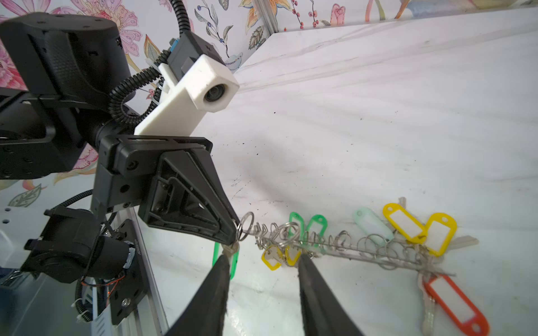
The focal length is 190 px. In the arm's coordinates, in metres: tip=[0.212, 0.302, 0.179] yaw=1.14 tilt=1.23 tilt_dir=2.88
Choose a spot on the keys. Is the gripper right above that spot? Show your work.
Keys: pixel (428, 312)
Going straight down, the gripper lands at: (325, 304)
Gap right in the image ≈ 0.091 m
Gap up in the image ≈ -0.010 m
Image right, in the arm's axes = (cos(yaw), sin(yaw)) = (cos(1.14), sin(1.14)) = (0.418, 0.909)
Image up, in the arm's axes = (-sin(yaw), cos(yaw)) = (-0.909, 0.418)
Move = gap right × image right + gap up × image up = 0.091 × (0.418, 0.909) + (-0.010) × (-0.909, 0.418) = (0.047, 0.079) m
Target = tip + move = (0.212, 0.302) + (0.047, 0.079) = (0.259, 0.381) m
Length of the move = √(0.047² + 0.079²) = 0.092 m
Lined up (within 0.02 m)? 0.092 ≥ 0.02, so no
